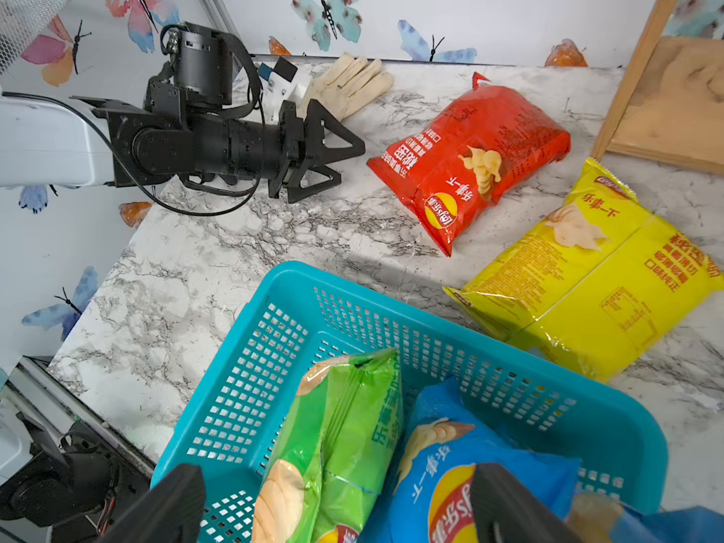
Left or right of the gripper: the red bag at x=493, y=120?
right
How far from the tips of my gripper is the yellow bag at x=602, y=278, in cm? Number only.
32.8
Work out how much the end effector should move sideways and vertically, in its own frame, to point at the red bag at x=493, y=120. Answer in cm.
right by 19.1 / up by 8.5
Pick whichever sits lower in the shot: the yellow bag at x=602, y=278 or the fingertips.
The fingertips
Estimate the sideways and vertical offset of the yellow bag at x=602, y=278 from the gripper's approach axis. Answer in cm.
right by 24.5 / down by 3.3
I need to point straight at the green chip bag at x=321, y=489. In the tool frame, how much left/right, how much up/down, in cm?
left by 0.5 / down by 8.6
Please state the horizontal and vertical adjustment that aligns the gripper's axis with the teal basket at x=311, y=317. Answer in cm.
left by 2.4 / down by 12.0
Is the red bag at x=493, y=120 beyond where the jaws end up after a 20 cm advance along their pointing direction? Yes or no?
Yes
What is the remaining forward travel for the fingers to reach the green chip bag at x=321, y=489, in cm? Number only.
5.9
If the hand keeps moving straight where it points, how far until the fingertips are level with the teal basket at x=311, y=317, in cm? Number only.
29.8
